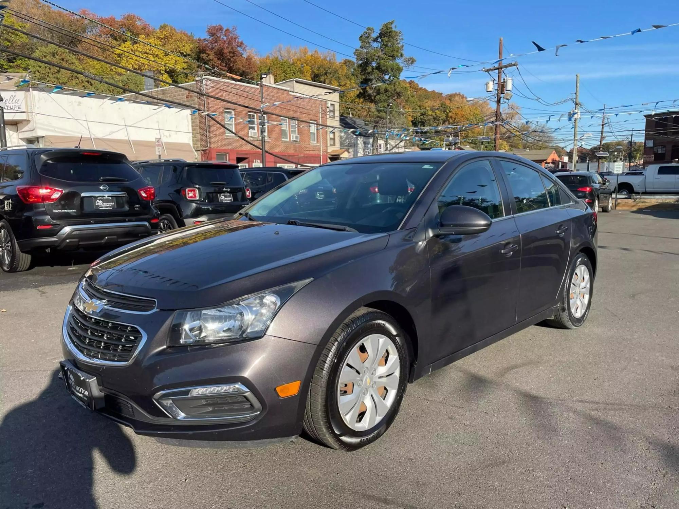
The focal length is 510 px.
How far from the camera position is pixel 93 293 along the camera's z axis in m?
2.87

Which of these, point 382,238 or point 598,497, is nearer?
point 598,497

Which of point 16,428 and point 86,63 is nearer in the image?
point 16,428

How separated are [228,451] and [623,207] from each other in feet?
85.7

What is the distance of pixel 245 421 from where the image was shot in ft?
7.95

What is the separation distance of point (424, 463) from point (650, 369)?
245 centimetres

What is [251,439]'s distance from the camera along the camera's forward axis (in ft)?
8.09

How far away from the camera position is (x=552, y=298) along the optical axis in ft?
14.8

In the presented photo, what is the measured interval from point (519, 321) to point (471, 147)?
48627mm

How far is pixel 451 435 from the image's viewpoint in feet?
10.0

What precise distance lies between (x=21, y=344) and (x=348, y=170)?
3.27 metres

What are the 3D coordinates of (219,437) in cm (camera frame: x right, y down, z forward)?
(-57, 86, 242)

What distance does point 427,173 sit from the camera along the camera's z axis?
366cm

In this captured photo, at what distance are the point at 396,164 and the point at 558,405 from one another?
82.2 inches

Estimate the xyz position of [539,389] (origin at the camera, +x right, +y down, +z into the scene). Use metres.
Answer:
(1.44, 0.98, 3.70)

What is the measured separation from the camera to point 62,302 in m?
6.02

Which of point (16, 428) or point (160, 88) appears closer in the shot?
point (16, 428)

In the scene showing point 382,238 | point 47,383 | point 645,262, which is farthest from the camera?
point 645,262

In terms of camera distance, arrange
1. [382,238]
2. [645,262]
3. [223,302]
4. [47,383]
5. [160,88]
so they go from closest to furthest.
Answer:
1. [223,302]
2. [382,238]
3. [47,383]
4. [645,262]
5. [160,88]

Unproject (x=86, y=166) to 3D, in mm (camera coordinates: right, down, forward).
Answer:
(-3627, -1264, 7367)

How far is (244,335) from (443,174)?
1.94 meters

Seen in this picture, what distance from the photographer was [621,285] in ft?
23.3

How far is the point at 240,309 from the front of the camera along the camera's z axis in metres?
2.42
